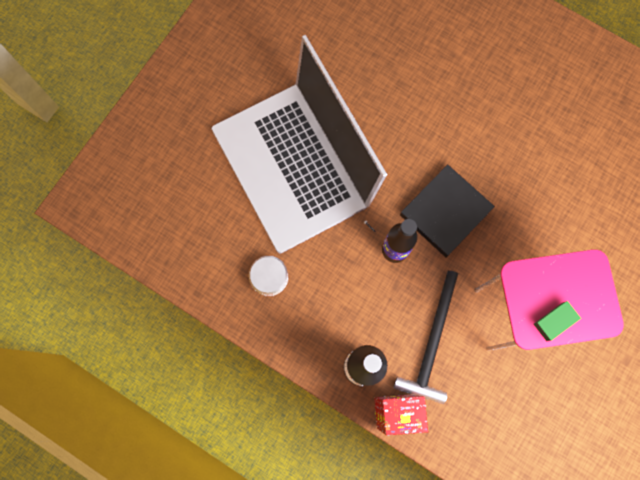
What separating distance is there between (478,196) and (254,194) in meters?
0.503

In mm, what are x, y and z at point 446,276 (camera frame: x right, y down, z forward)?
(278, 80, 1490)

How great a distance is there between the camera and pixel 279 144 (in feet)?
5.103

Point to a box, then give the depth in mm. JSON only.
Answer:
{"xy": [401, 414], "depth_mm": 1260}

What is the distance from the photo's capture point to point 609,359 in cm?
147.2

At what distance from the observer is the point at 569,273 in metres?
1.232

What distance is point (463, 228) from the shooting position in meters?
1.500

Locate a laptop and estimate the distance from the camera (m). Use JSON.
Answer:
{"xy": [301, 157], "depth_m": 1.550}

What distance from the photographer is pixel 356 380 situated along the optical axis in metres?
1.272

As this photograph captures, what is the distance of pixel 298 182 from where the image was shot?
1537 millimetres

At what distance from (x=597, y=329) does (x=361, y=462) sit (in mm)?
1164

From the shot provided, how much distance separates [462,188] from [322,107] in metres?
0.361

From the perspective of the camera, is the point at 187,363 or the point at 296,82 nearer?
the point at 296,82

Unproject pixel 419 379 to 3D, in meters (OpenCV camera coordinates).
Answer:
(0.212, 0.297, 1.439)

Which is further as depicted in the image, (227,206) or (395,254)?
(227,206)

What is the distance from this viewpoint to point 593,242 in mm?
1525

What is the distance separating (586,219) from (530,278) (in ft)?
1.301

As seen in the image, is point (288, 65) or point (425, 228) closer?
point (425, 228)

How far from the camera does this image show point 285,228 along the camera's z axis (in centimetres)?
151.5
